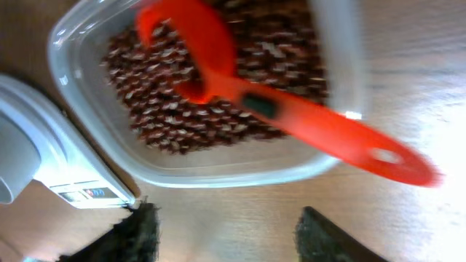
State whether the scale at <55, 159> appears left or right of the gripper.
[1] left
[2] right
1

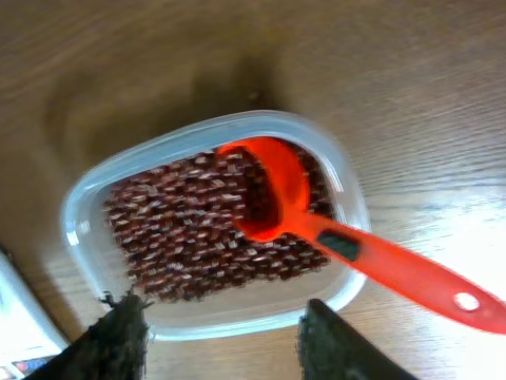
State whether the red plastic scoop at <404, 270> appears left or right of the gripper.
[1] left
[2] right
2

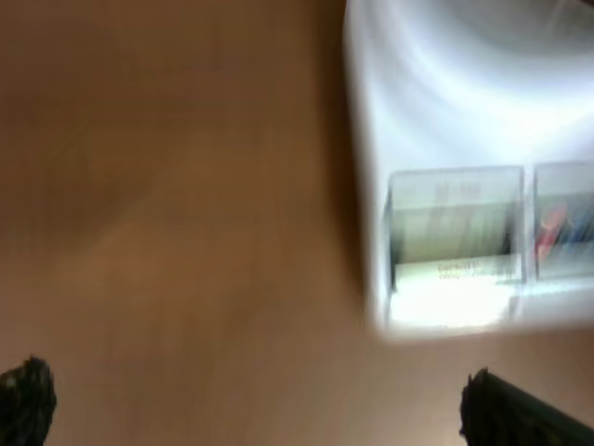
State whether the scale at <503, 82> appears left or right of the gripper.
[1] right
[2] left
1

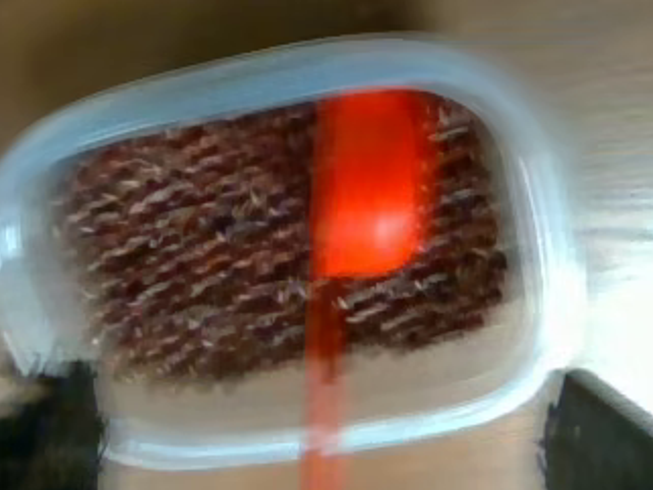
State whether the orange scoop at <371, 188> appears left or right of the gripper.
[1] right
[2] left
1

